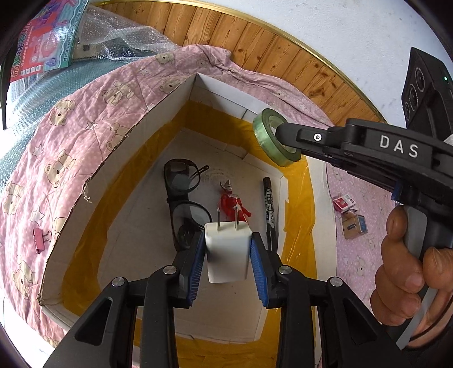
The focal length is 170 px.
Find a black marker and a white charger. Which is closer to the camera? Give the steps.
Black marker: pixel (272, 245), depth ≈ 25.1 cm
White charger: pixel (228, 239), depth ≈ 10.8 cm
Compare the depths: 10.8 < 25.1
Closer to the camera: white charger
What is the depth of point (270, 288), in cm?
6.9
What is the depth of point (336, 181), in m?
0.438
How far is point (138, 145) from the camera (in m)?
0.148
